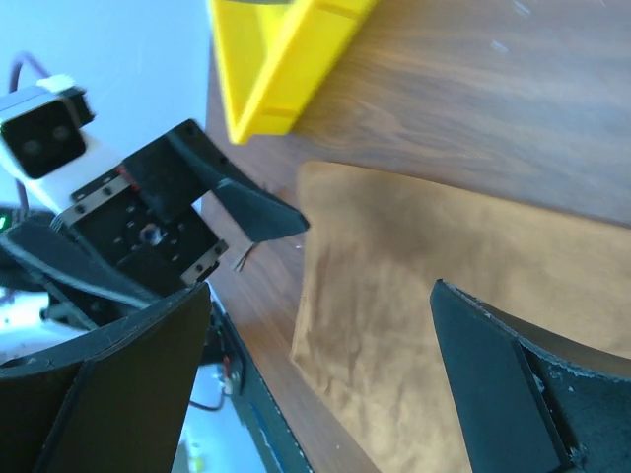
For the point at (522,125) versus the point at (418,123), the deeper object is the point at (418,123).
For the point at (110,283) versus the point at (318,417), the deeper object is the point at (318,417).
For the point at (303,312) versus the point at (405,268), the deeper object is the point at (303,312).
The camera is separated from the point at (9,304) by 14in.
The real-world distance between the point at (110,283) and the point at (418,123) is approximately 8in.
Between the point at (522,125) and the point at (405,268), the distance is 5in.
